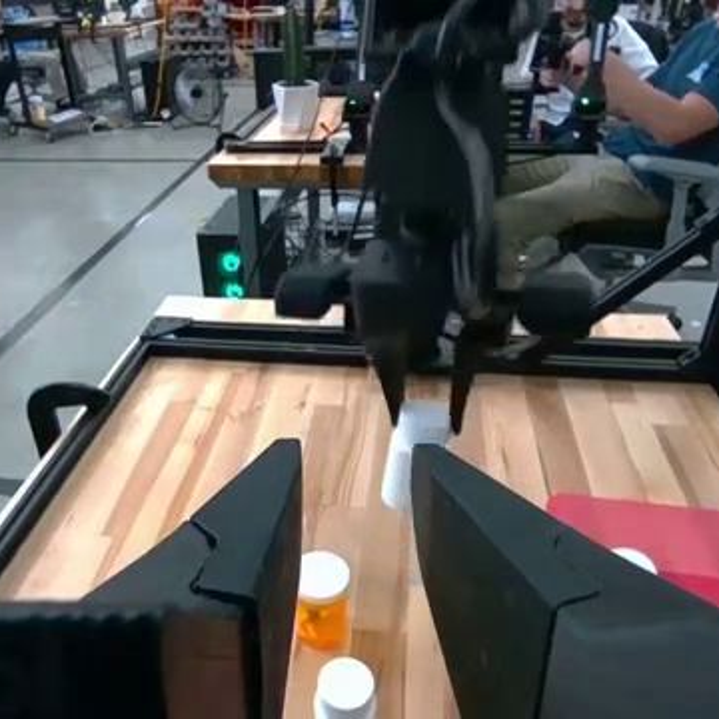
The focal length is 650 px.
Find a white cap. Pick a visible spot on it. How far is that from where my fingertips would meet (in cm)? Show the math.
Where the fingertips would meet: at (365, 478), depth ≈ 11.0 cm
White cap: at (326, 570), depth ≈ 49.1 cm
Forward = object depth − fingertip depth = 49.1 − 11.0 = 38.1 cm
Right of the fingertips ≈ 0.6 cm
Down from the fingertips ≈ 13.6 cm
Straight-line distance = √(forward² + right² + down²) = √(38.1² + 0.6² + 13.6²) = 40.5 cm
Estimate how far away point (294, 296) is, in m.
0.41
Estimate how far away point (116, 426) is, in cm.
76.6
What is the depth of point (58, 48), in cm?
583.2
